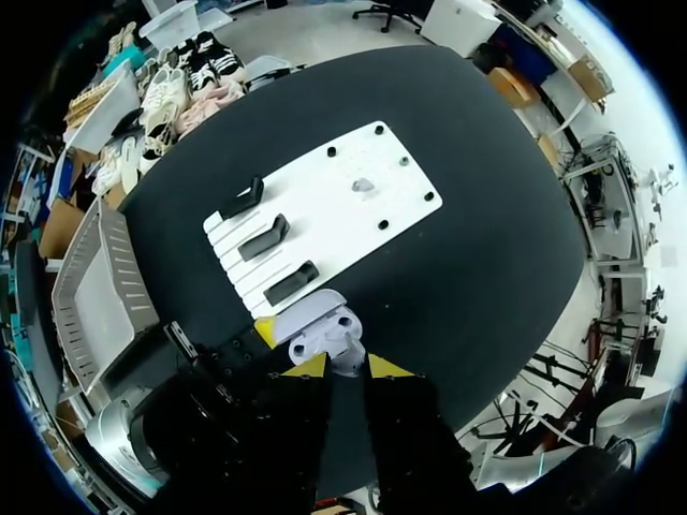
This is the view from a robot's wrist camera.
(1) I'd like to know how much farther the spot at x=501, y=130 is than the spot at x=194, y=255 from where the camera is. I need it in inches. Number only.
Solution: 2.2
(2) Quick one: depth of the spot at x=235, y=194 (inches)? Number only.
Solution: 10.7
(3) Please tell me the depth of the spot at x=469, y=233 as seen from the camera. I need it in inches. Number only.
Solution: 12.0
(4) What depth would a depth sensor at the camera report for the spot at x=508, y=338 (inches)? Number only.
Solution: 12.3
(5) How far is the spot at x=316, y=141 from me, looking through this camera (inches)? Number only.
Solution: 11.2
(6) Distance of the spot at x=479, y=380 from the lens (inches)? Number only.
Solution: 12.0
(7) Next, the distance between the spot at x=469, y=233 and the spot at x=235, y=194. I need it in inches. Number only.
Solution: 13.5
